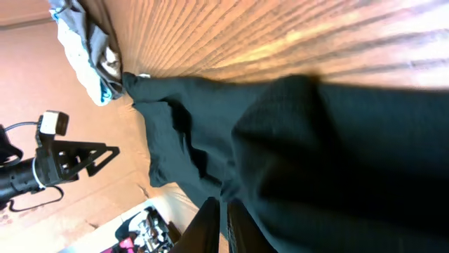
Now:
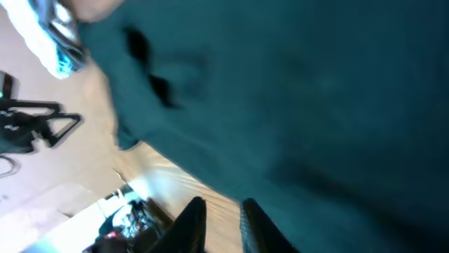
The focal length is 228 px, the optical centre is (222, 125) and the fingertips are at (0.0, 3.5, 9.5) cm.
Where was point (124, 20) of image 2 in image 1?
[170, 93]
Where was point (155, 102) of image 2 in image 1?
[193, 169]
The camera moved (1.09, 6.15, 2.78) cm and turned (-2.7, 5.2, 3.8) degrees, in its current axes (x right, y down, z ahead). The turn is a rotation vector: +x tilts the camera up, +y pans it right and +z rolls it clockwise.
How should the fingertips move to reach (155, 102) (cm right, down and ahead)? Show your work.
Match in image 1: (193, 169)
Lens distortion: small
With the camera's turn undone = (193, 169) rotated by (2.7, -5.2, -3.8) degrees = (175, 161)
Shift in y = 161 − 102 = 59 px
Pixels from centre = 161 − 125 = 36 px
Depth = (focal length × move down − pixels from centre × move ahead) ÷ shift = (228 × 6.15 − 36 × 2.78) ÷ 59 = (1402.2 − 100.08) ÷ 59 = 1302.12 ÷ 59 = 22.1 cm
Right of the camera = (x − centre x) × depth ÷ focal length = (155 − 222) × 22.1 ÷ 228 = -6.5 cm
Down from the camera = (y − centre y) × depth ÷ focal length = (102 − 125) × 22.1 ÷ 228 = -2.2 cm
From the fingertips = (right, down, depth) − fingertips = (-6.5, -2.2, 22.1) − (0.0, 3.5, 9.5) = (-6.5, -5.7, 12.6) cm
Between the fingers? no
